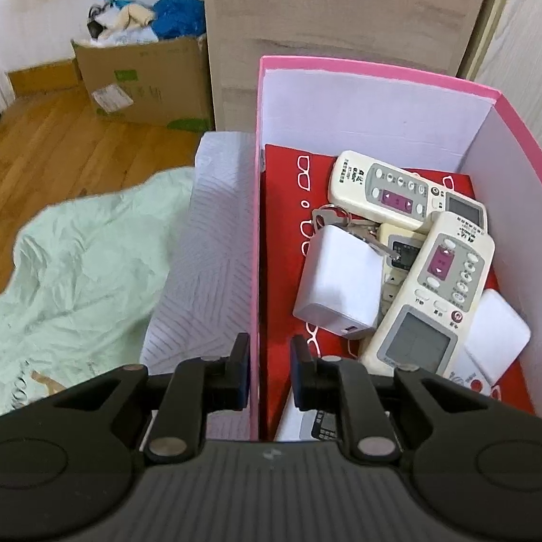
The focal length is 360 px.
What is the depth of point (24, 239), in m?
0.575
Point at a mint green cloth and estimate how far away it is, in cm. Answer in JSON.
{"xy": [70, 315], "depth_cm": 55.6}
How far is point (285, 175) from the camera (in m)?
0.267
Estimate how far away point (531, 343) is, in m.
0.207
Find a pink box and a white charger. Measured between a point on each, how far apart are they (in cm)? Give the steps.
Pink box: at (404, 117), depth ≈ 26.5 cm
White charger: at (341, 281), depth ≈ 20.6 cm
Offset in the image plane ≈ 14.9 cm
Depth offset = 26.5 - 20.6 = 5.9 cm
Distance = sqrt(offset in the image plane^2 + depth offset^2) = sqrt(14.9^2 + 5.9^2) = 16.0 cm
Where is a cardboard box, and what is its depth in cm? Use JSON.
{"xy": [158, 83], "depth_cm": 70.2}
